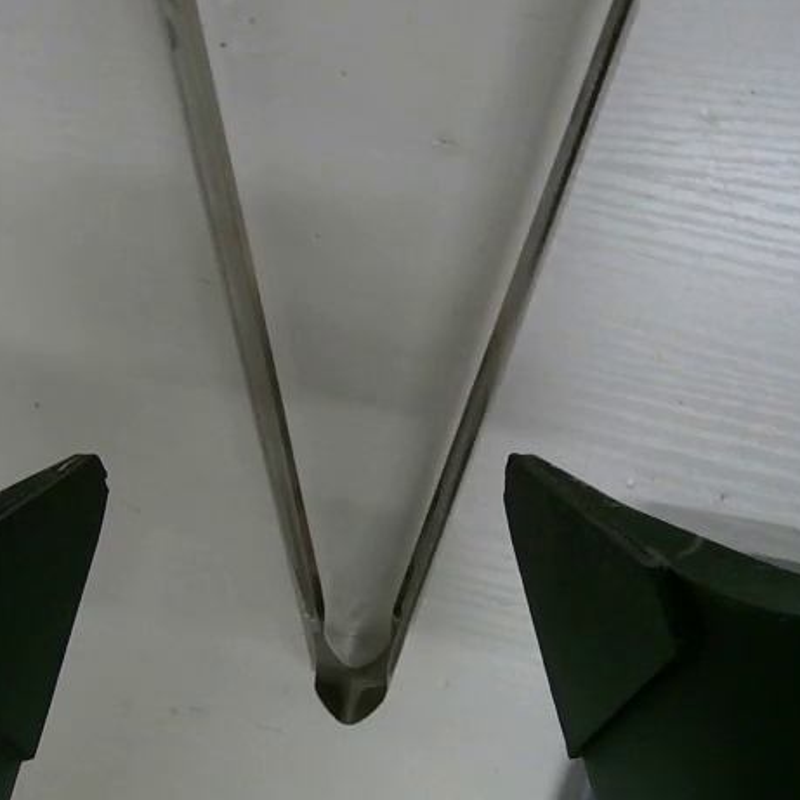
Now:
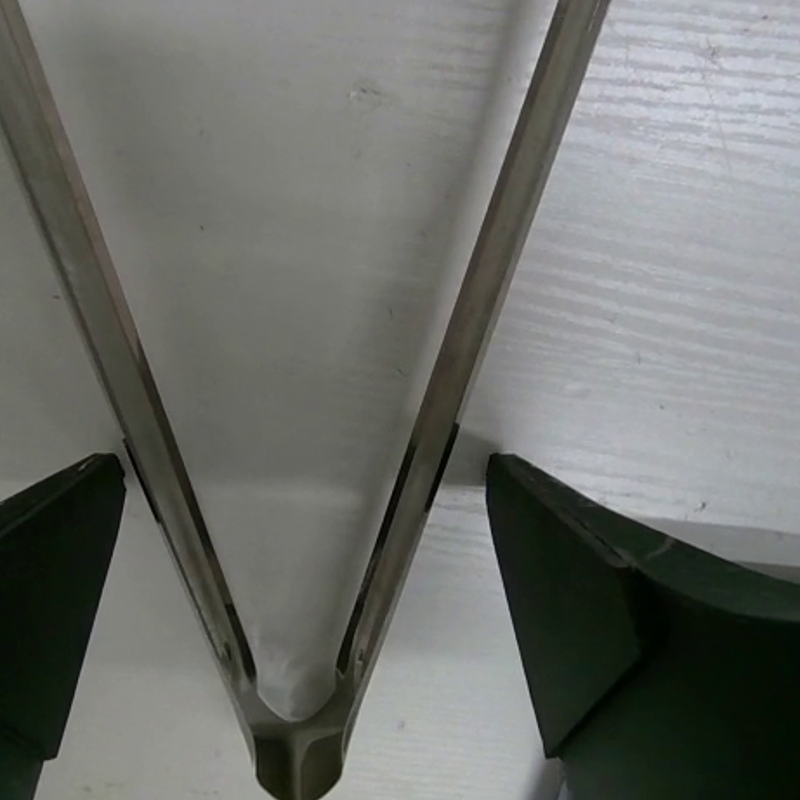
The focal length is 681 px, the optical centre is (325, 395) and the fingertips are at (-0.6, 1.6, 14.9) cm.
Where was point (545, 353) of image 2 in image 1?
[577, 351]
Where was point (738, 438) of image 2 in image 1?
[752, 436]
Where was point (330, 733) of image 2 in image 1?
[382, 680]
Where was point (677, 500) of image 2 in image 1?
[698, 493]
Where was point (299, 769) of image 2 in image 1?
[351, 707]
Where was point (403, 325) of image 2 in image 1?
[463, 320]
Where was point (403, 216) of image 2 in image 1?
[467, 234]
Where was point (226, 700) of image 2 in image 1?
[297, 638]
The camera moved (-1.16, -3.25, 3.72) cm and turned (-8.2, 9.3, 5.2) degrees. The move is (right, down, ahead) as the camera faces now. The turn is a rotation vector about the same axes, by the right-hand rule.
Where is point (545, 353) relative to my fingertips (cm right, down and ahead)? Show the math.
Match in image 1: (577, 351)
Lens distortion: small
With the camera's turn undone = (577, 351) rotated by (8.2, -9.3, -5.2) degrees = (452, 238)
Shift in y = 238 - 353 = -115 px
Pixels from centre = 238 - 395 = -157 px
Depth = (focal length * move down - pixels from centre * move ahead) / shift = (681 * (-3.25) - (-157) * 3.72) / (-115) = (-2213.25 - (-584.04)) / (-115) = -1629.21 / (-115) = 14.2 cm
Right of the camera = (x - centre x) * depth / focal length = (545 - 325) * 14.2 / 681 = 4.6 cm
Down from the camera = (y - centre y) * depth / focal length = (353 - 395) * 14.2 / 681 = -0.9 cm
From the fingertips = (right, down, depth) - fingertips = (4.6, -0.9, 14.2) - (-0.6, 1.6, 14.9) = (5.2, -2.5, -0.7) cm
Between the fingers? no
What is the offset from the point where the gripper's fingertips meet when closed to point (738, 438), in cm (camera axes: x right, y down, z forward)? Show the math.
Match in image 1: (752, 436)
Lens distortion: small
With the camera's turn undone = (752, 436) rotated by (8.2, -9.3, -5.2) degrees = (610, 308)
Shift in y = 308 - 438 = -130 px
Pixels from centre = 308 - 395 = -87 px
Depth = (focal length * move down - pixels from centre * move ahead) / shift = (681 * (-3.25) - (-87) * 3.72) / (-130) = (-2213.25 - (-323.64)) / (-130) = -1889.61 / (-130) = 14.5 cm
Right of the camera = (x - centre x) * depth / focal length = (738 - 325) * 14.5 / 681 = 8.8 cm
Down from the camera = (y - centre y) * depth / focal length = (438 - 395) * 14.5 / 681 = 0.9 cm
From the fingertips = (right, down, depth) - fingertips = (8.8, 0.9, 14.5) - (-0.6, 1.6, 14.9) = (9.4, -0.7, -0.4) cm
Between the fingers? no
